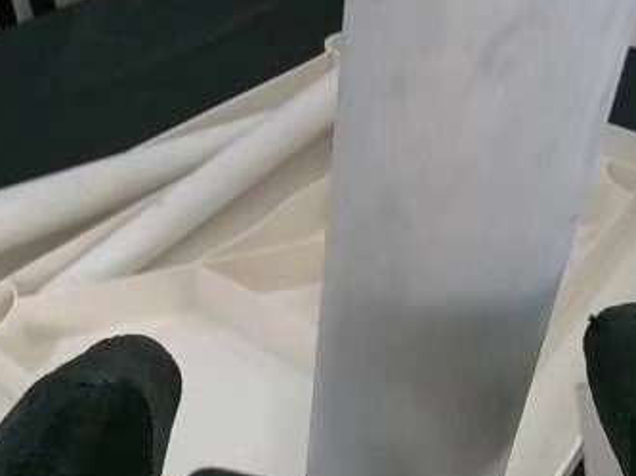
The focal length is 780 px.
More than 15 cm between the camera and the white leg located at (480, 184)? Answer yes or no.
no
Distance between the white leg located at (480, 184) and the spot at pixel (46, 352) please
33.9 cm
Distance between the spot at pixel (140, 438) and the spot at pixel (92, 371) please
0.9 cm
